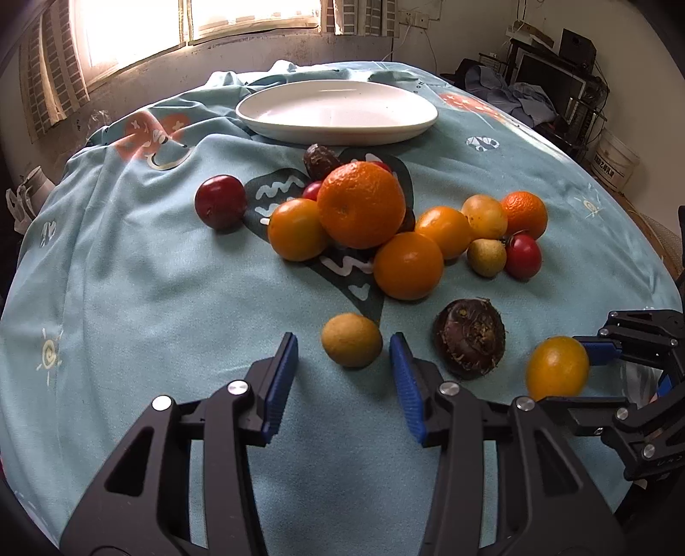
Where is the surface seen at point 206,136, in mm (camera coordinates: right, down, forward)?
(-162, -162, 255)

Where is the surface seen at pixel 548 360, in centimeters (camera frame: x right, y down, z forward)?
(10.1, 4.4, 9.4)

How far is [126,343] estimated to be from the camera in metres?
0.117

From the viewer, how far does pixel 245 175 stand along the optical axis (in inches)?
8.36

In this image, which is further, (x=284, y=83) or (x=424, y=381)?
(x=284, y=83)

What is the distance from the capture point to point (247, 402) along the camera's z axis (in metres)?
0.071

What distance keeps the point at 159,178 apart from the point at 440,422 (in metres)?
0.294

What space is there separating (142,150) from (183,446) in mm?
345

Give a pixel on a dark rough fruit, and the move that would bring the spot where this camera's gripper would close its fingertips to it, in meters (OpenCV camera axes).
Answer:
(470, 342), offset (0.061, -0.001, -0.019)

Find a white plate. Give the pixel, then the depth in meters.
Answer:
(338, 110), 0.320 meters

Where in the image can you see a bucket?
(615,159)

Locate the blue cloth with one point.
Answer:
[141,300]

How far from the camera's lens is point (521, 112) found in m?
0.743

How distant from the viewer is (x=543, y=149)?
1.024 feet

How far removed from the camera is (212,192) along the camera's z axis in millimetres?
159

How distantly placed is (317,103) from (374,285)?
0.324 m

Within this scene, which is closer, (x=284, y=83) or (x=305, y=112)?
(x=305, y=112)

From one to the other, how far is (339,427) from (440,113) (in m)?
0.408

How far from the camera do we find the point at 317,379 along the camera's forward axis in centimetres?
12.0

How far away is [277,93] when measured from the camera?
1.075 feet

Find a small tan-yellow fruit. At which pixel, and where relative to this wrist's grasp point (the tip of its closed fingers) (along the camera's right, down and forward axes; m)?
[352, 345], offset (0.005, -0.002, -0.019)

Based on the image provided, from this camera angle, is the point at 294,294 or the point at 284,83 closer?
the point at 294,294
